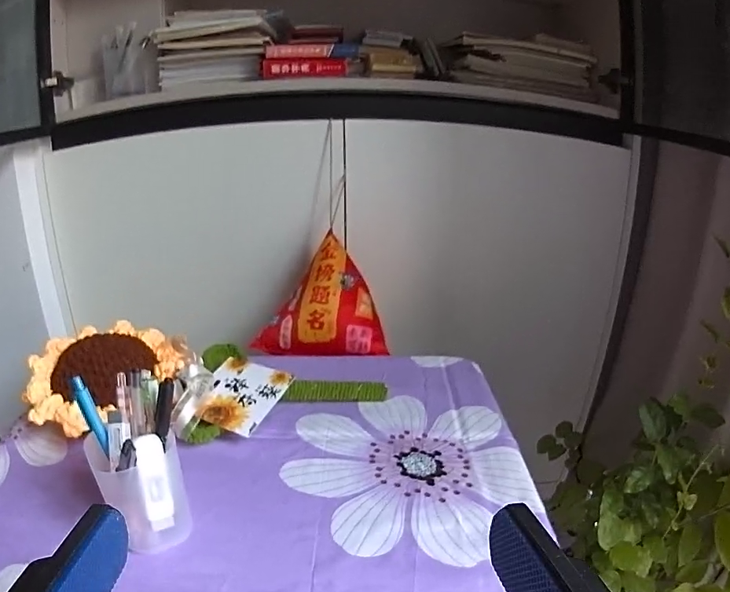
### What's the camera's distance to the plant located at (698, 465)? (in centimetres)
48.3 cm

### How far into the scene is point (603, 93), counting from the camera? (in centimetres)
80.4 cm

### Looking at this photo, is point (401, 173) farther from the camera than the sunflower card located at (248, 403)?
yep

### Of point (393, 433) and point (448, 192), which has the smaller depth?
point (393, 433)

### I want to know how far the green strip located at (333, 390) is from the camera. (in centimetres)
54.2 cm

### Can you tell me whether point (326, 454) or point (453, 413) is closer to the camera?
point (326, 454)

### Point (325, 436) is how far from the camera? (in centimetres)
48.3 cm

